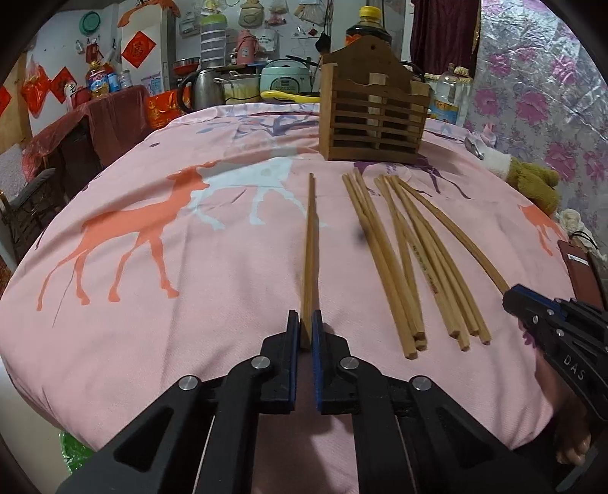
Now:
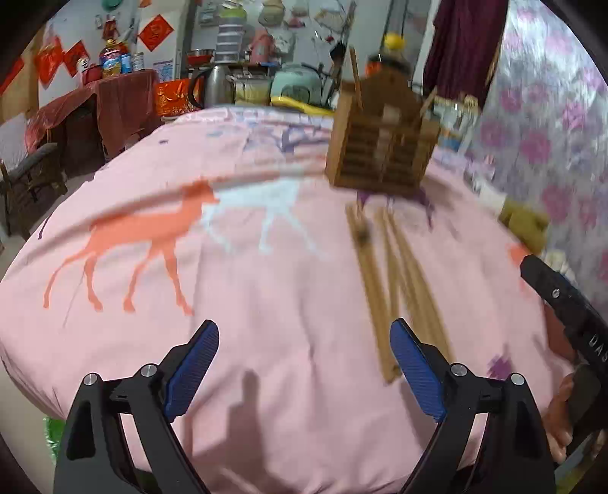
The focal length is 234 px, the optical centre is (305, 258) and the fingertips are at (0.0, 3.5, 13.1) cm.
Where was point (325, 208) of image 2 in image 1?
[321, 179]
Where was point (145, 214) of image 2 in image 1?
[133, 207]
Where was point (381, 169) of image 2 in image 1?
[376, 135]
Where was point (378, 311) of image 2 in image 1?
[390, 277]
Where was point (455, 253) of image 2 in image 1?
[468, 213]
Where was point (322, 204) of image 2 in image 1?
[318, 175]
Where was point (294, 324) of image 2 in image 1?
[291, 296]
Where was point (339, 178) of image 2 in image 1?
[333, 149]
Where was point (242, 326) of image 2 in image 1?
[231, 304]
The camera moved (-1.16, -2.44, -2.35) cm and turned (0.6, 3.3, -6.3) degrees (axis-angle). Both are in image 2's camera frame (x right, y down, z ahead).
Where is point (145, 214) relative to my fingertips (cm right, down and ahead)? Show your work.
Match in image 1: (133, 207)
Lens distortion: too large to triangulate
Estimated depth ~ 21.8 cm
Right of the camera ~ -18.2 cm
Down from the camera ~ -5.1 cm
Offset = (right, down, depth) - fingertips = (-18.2, -5.1, 21.8) - (0.0, 3.5, 13.1) = (-18.2, -8.6, 8.7) cm
Would the fingertips close on that exact spot? no
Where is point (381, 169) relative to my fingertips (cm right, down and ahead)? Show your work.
Match in image 1: (376, 135)
Lens distortion: too large to triangulate
Estimated depth ~ 30.7 cm
Right of the camera ~ 11.0 cm
Down from the camera ~ -12.9 cm
Offset = (right, down, depth) - fingertips = (11.0, -12.9, 30.7) - (0.0, 3.5, 13.1) = (11.0, -16.4, 17.6) cm
Would the fingertips close on that exact spot? no
